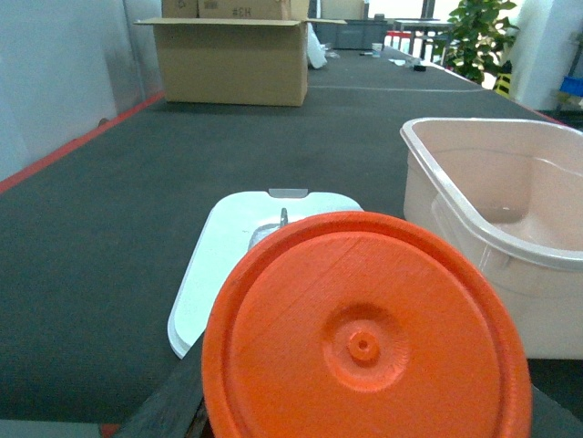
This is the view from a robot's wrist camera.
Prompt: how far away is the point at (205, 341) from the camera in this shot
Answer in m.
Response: Around 0.063 m.

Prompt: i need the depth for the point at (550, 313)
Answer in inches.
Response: 11.4 in.

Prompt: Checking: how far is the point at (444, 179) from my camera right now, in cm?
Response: About 34.0 cm from the camera.

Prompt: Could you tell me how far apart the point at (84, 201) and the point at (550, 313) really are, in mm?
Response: Straight line: 664 mm.

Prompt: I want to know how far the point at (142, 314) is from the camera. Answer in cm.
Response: It's 40.0 cm away.

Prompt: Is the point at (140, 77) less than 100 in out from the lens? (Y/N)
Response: Y

